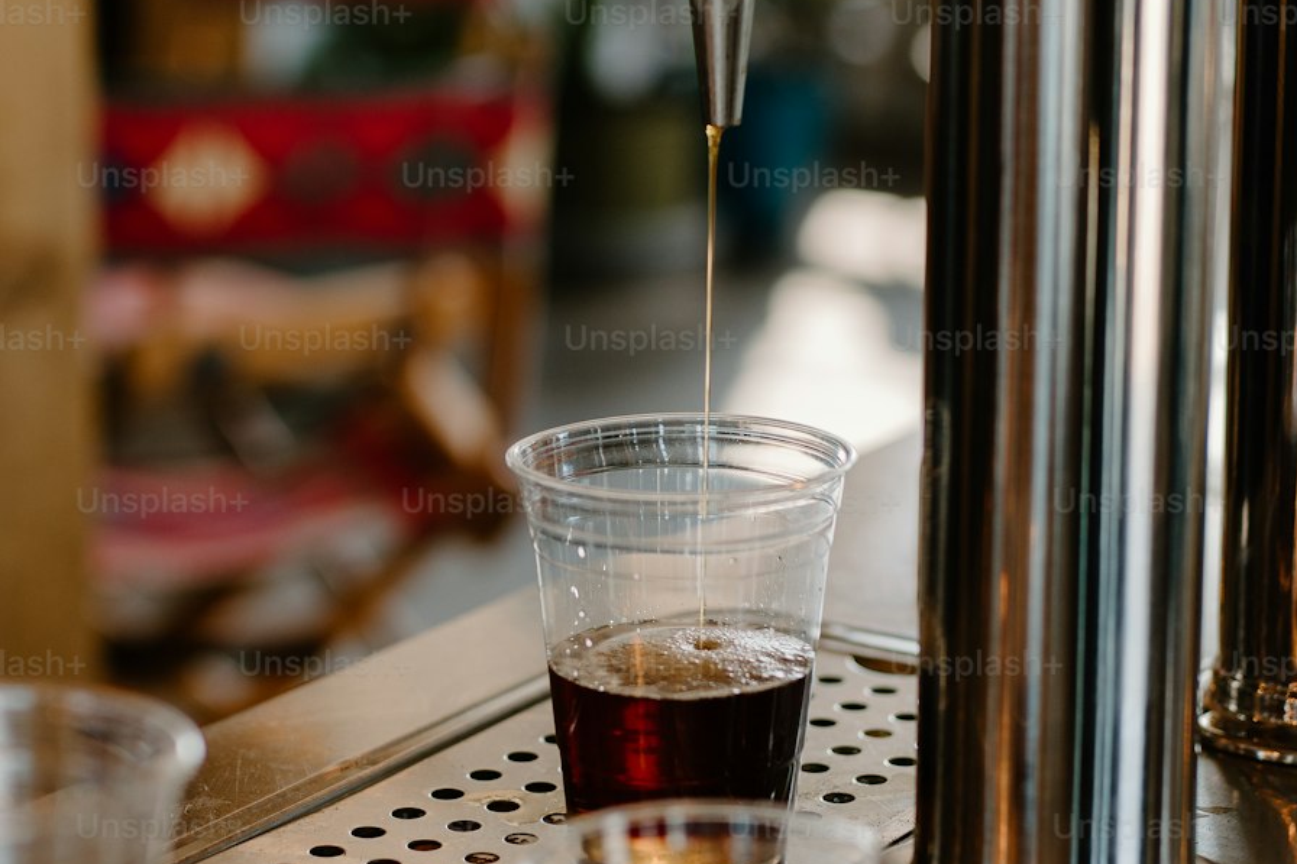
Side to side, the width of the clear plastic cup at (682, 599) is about 99mm.
